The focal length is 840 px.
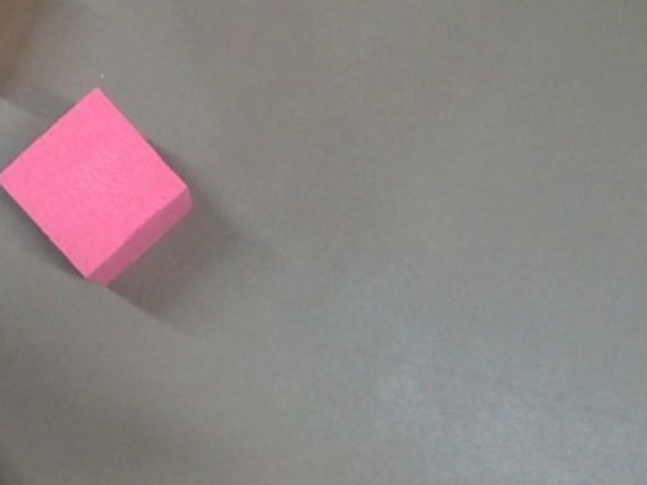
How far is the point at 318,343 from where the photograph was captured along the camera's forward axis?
423mm

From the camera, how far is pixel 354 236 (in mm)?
432

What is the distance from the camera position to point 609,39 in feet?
1.515

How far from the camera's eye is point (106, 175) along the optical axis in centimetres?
36.2

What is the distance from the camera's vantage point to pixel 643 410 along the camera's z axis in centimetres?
44.0

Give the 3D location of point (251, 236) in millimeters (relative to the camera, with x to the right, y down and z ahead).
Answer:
(-37, -3, 426)

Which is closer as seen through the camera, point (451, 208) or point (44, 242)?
point (44, 242)

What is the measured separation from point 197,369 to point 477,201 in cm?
16.8

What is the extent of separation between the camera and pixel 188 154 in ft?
1.401

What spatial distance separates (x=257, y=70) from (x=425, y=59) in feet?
0.286

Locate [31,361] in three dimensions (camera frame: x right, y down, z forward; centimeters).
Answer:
(-14.6, 5.9, 40.4)

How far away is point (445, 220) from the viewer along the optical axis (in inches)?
17.29

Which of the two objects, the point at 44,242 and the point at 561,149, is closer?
the point at 44,242

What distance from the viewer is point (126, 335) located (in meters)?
0.412

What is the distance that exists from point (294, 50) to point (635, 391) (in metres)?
0.249

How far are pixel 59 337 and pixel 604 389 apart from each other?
28.1cm

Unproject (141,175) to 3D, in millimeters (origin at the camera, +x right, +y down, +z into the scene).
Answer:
(-80, -29, 364)

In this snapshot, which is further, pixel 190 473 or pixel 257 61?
pixel 257 61

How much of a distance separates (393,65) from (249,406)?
0.623 feet

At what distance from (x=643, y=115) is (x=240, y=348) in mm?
243

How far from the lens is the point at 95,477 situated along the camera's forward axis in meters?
0.401
